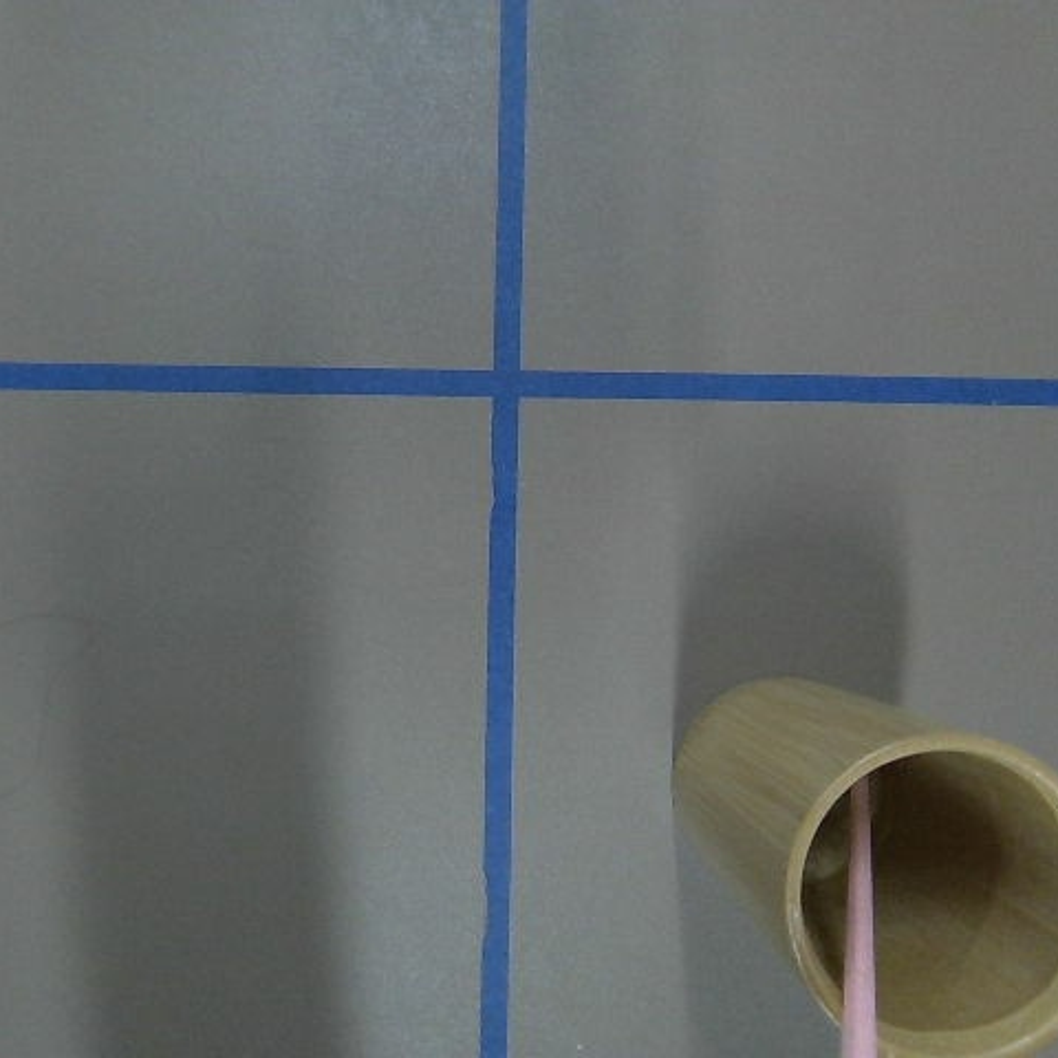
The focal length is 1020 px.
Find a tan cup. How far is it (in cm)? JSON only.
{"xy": [992, 865], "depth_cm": 28.9}
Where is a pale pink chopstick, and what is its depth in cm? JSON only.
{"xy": [860, 981], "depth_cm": 24.8}
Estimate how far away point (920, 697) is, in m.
0.372
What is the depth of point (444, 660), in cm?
37.4
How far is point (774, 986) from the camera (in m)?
0.370
